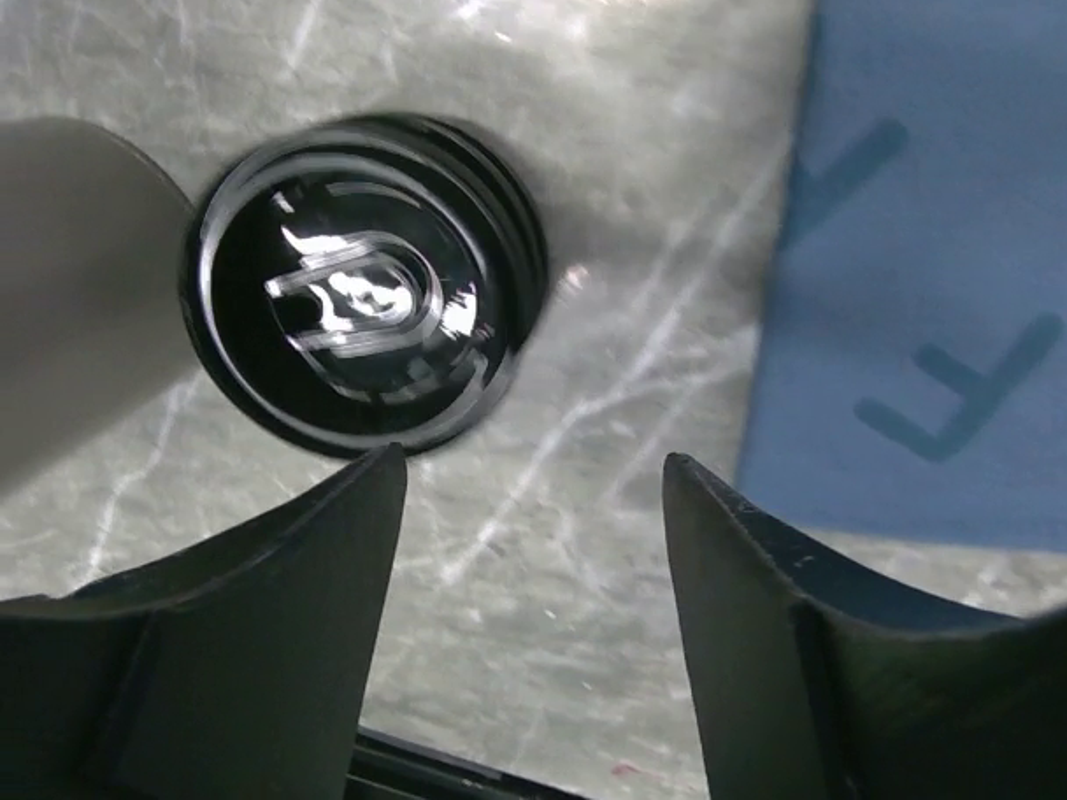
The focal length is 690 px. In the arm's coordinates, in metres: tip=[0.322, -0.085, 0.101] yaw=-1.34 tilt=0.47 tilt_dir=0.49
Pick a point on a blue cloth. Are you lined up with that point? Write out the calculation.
Blue cloth: at (938, 388)
Going straight down, the gripper lands at: (580, 323)
Gap right in the picture: about 0.113 m
Gap up in the picture: about -0.011 m
Picture right, in the arm's axes = (cos(yaw), sin(yaw)) = (cos(-1.34), sin(-1.34)) = (0.229, -0.973)
Picture up, in the arm's axes = (-sin(yaw), cos(yaw)) = (0.973, 0.229)
Move = gap right * picture right + gap up * picture up = 0.113 * (0.229, -0.973) + (-0.011) * (0.973, 0.229) = (0.015, -0.112) m
Target = tip + move = (0.322, -0.085) + (0.015, -0.112) = (0.337, -0.197) m
Length of the move = sqrt(0.015^2 + (-0.112)^2) = 0.113 m
Lined up (within 0.02 m)? 0.113 >= 0.02, so no
